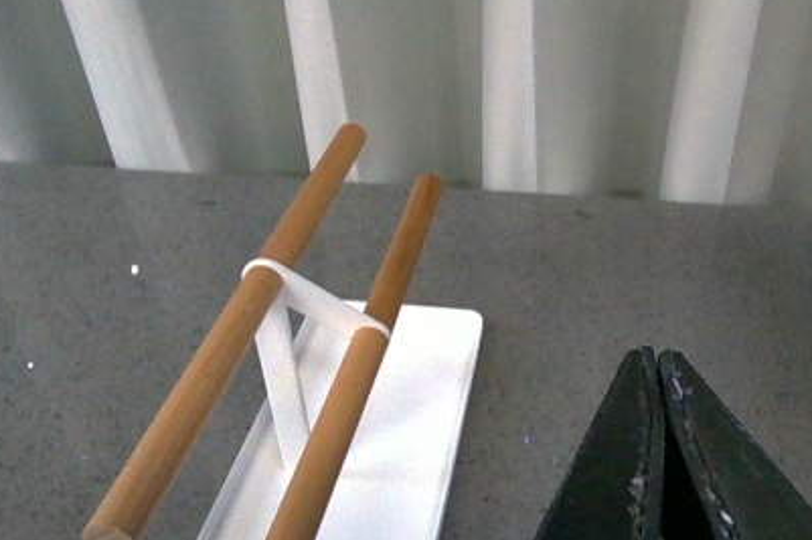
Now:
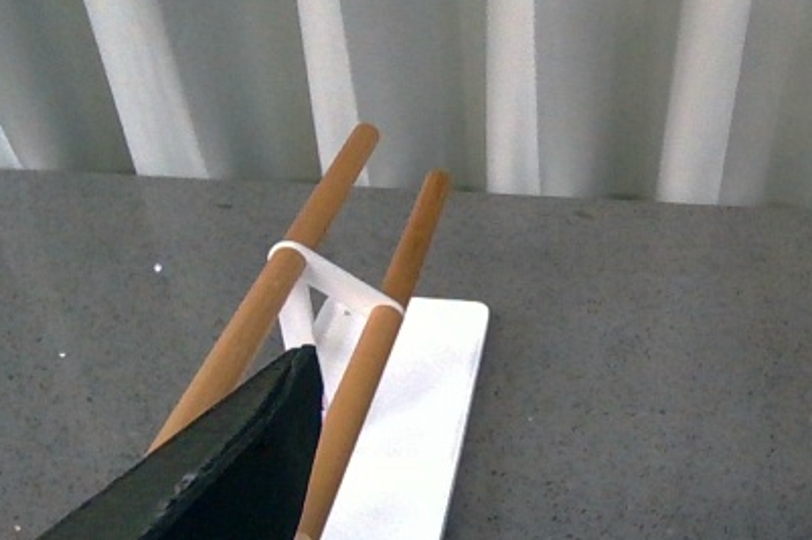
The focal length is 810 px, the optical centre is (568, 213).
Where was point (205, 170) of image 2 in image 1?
[187, 164]
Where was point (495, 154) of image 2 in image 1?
[491, 150]
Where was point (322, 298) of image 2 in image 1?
[301, 318]
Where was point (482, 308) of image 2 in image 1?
[476, 317]
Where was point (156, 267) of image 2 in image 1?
[133, 270]
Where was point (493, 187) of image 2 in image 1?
[488, 183]
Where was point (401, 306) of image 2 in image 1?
[387, 326]
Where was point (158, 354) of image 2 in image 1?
[133, 365]
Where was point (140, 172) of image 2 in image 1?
[119, 165]
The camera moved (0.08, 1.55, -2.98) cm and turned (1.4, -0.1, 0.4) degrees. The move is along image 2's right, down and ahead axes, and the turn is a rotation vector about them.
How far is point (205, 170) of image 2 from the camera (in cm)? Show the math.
Match in image 1: (187, 164)
Lens distortion: small
With the camera's turn undone = (187, 164) rotated by (-1.4, 0.1, -0.4) degrees = (189, 187)
Disparity in y = 187 - 170 = 17 px
Pixels from centre = 187 - 213 = -26 px
Depth = (focal length * move down - pixels from centre * move ahead) / disparity = (810 * 1.55 - (-26) * (-2.98)) / 17 = (1255.5 - 77.48) / 17 = 1178.02 / 17 = 69.3 cm
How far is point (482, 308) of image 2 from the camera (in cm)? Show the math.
Match in image 1: (476, 317)
Lens distortion: small
With the camera's turn undone = (476, 317) rotated by (-1.4, 0.1, -0.4) degrees = (478, 338)
Disparity in y = 338 - 308 = 30 px
Pixels from centre = 338 - 213 = 125 px
Depth = (focal length * move down - pixels from centre * move ahead) / disparity = (810 * 1.55 - 125 * (-2.98)) / 30 = (1255.5 - (-372.5)) / 30 = 1628 / 30 = 54.3 cm
